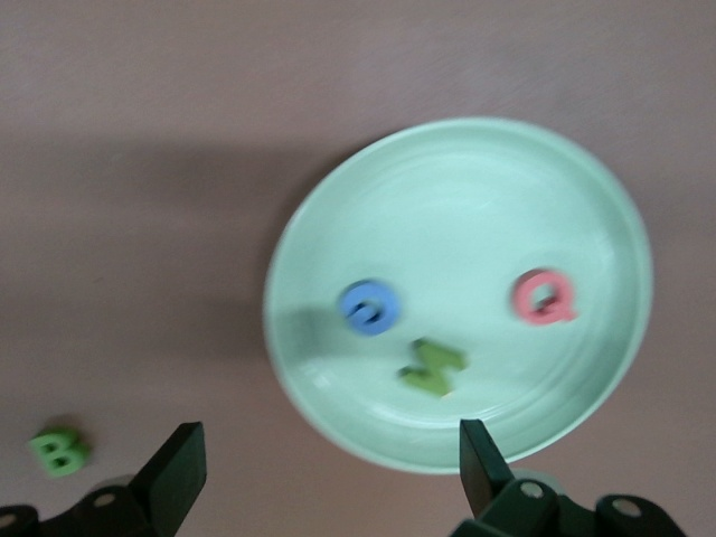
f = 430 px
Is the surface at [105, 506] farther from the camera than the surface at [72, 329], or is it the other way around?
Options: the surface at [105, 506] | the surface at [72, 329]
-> the surface at [72, 329]
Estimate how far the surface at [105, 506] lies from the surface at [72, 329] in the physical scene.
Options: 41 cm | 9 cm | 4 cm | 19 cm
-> 19 cm
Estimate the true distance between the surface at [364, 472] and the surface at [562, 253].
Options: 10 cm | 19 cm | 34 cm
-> 19 cm
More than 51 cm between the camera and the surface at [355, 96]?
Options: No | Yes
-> No
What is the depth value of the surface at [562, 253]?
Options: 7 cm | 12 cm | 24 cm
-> 24 cm
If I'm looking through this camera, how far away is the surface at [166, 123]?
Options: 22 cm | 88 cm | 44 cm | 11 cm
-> 22 cm
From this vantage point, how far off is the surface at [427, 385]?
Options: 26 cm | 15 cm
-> 26 cm
